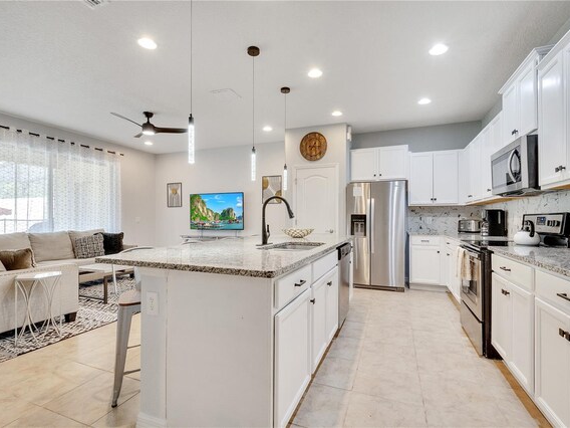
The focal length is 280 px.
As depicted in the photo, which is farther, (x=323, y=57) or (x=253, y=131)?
(x=253, y=131)

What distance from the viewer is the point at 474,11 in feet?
7.07

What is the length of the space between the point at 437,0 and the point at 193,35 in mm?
1919

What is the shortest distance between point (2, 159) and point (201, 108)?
10.2 ft

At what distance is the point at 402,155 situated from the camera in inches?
185

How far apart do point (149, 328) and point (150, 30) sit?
91.9 inches

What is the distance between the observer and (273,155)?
6.08 m

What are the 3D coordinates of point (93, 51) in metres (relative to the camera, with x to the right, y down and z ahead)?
(-1.81, -1.54, 2.68)

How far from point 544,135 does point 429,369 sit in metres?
1.96

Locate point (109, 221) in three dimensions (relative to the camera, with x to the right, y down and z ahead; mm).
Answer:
(-3602, 154, 5815)

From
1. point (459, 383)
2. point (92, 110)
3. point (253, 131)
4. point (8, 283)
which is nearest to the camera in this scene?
point (459, 383)

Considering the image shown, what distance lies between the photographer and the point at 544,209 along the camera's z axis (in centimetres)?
273

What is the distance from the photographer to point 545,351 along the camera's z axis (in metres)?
1.53

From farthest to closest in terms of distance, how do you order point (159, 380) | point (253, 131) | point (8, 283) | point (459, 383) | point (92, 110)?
point (253, 131)
point (92, 110)
point (8, 283)
point (459, 383)
point (159, 380)

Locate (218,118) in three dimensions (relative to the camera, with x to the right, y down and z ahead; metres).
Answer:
(-1.07, -1.53, 4.52)

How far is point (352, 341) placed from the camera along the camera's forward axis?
107 inches

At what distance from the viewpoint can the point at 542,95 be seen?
2114mm

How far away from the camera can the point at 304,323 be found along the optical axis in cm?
173

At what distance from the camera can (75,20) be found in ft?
7.40

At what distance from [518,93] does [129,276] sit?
6.22 meters

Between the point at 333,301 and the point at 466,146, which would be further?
the point at 466,146

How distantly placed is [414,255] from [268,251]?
338cm

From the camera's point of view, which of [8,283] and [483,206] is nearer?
[8,283]
